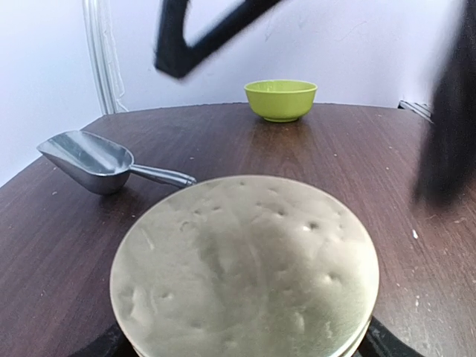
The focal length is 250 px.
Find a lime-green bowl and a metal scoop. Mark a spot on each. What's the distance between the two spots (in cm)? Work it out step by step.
Lime-green bowl: at (281, 100), depth ≈ 32.6 cm
Metal scoop: at (100, 163), depth ≈ 23.1 cm
Gap across the image ≈ 22.2 cm
Depth gap = 32.6 - 23.1 = 9.5 cm
Distance = sqrt(gap across the image^2 + depth gap^2) = sqrt(22.2^2 + 9.5^2) = 24.1 cm
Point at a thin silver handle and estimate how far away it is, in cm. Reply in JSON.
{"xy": [181, 180], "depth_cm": 21.0}
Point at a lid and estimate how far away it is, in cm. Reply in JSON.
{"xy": [242, 265], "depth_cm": 6.7}
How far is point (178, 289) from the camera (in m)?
0.062
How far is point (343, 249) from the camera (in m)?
0.069
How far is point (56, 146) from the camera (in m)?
0.209
